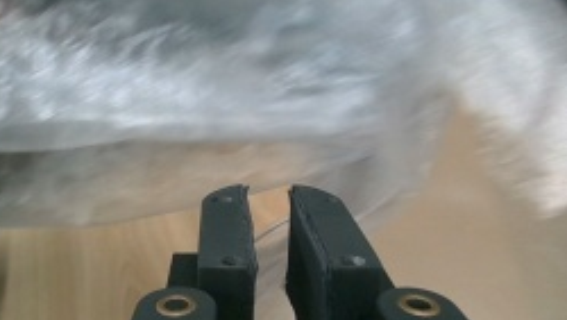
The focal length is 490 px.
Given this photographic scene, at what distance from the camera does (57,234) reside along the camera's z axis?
44.6 cm

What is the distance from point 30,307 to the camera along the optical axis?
381 millimetres

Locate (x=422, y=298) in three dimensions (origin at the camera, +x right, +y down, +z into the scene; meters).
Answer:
(0.021, 0.021, 0.076)

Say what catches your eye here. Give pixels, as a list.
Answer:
- bag (91, 62)

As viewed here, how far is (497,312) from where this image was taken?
1.060 ft

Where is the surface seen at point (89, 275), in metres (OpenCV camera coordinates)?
(-0.166, 0.099, 0.400)

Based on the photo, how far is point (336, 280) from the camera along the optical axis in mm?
77

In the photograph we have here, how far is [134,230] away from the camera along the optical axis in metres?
0.435

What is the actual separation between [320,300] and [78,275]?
0.379 metres

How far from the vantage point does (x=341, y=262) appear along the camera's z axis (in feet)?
0.264

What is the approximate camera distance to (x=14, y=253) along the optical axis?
0.437m

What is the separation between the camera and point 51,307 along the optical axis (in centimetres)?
37.8
